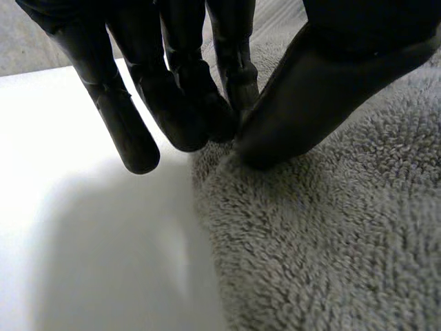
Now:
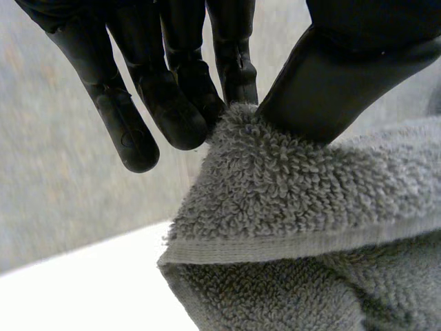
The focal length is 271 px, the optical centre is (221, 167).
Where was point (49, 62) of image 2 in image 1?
out of view
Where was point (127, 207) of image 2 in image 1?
out of view
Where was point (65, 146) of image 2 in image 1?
out of view
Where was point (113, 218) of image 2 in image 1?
out of view
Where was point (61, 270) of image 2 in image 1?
out of view
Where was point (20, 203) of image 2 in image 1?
out of view
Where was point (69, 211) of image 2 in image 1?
out of view
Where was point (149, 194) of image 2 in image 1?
out of view
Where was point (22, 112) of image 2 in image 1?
out of view
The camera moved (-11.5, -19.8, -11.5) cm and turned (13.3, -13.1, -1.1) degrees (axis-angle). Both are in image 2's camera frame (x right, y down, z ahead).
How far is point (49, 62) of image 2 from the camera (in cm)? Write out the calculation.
Same point in image 1: out of view, so can't triangulate
Estimated depth ≈ 55.6 cm
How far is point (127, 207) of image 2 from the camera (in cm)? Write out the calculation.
Same point in image 1: out of view, so can't triangulate
Estimated depth ≈ 68.9 cm
